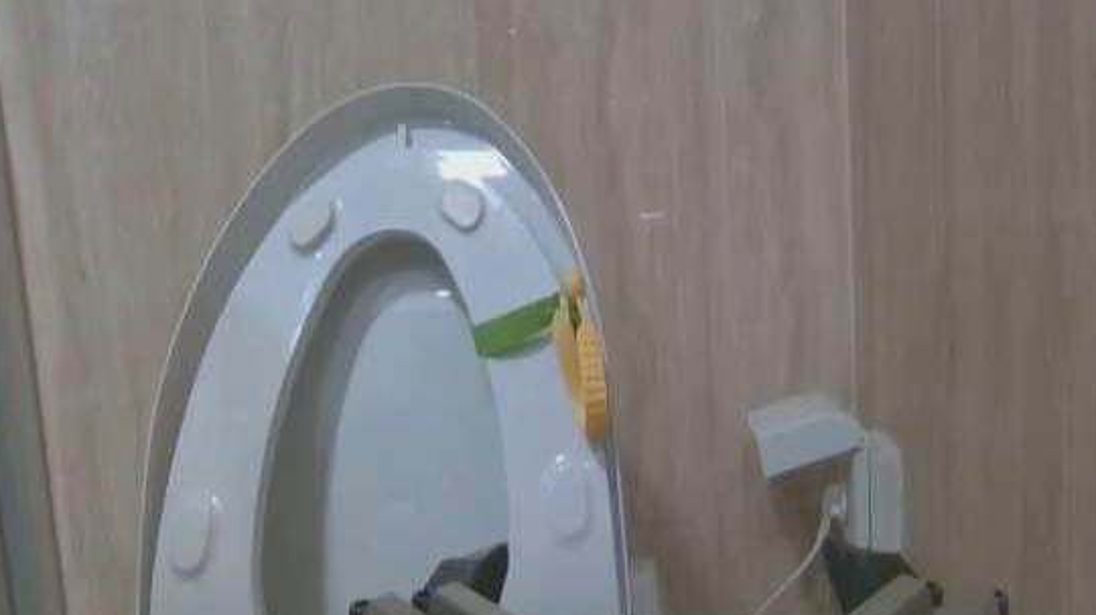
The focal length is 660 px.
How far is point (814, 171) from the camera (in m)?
0.80
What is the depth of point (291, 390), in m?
0.52
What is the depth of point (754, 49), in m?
0.79
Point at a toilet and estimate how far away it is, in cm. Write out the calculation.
Location: (382, 406)
Endpoints: (149, 453), (615, 476)
Apparent size = √((615 − 149)² + (476 − 453)²) = 467 px
Real size ≈ 36.3 cm
Depth = focal length × real size ÷ apparent size = 660 × 36.3 ÷ 467 = 51.3 cm
